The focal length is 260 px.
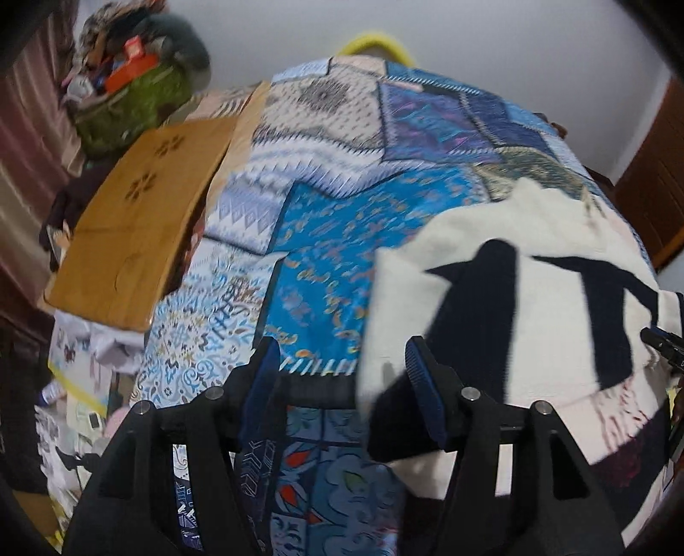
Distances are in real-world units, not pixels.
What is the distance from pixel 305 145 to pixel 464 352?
0.355 m

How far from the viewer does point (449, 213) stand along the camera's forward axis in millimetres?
226

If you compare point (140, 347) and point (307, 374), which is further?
point (140, 347)

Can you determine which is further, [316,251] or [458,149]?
[458,149]

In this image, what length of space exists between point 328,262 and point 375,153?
0.241 meters

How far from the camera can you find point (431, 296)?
0.185m

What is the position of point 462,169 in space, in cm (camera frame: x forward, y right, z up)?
(29.0, 15.0, 13.5)

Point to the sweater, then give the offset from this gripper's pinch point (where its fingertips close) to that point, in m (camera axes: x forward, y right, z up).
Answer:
[534,299], offset (0.029, 0.144, 0.017)

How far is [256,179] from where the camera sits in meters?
0.303

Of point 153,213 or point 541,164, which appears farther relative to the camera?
point 153,213

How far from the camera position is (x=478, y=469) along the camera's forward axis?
45 millimetres

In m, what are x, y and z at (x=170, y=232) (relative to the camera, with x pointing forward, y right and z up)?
(0.322, -0.254, 0.064)

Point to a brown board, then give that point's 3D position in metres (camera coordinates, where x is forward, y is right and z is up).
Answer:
(136,239), at (0.313, -0.323, 0.057)

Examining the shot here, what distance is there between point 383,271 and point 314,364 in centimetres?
9.1

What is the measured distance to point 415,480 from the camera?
4.90 inches

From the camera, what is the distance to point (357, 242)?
0.279 metres

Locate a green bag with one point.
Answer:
(128, 97)

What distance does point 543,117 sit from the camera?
100.1cm

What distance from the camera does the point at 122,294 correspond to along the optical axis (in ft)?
0.886

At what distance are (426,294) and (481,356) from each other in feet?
0.220
